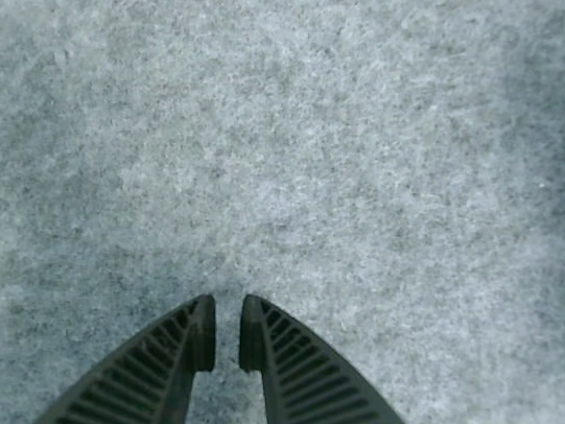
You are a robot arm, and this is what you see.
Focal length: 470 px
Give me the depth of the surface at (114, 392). 9.0 cm
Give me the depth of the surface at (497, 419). 13.3 cm
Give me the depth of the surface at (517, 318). 13.7 cm
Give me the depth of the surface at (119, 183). 15.5 cm
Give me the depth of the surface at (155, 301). 14.8 cm
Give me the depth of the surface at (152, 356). 10.1 cm
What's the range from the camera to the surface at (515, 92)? 14.5 cm
